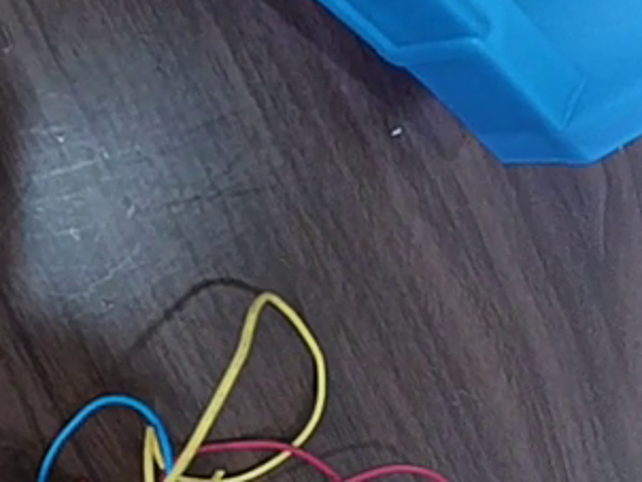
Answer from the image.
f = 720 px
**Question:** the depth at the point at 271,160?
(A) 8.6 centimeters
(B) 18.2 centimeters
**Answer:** B

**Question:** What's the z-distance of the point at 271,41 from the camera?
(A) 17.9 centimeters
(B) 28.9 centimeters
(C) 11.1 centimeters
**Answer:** A

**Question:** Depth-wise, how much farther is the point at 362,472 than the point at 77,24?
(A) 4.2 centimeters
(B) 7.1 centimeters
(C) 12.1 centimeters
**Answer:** A

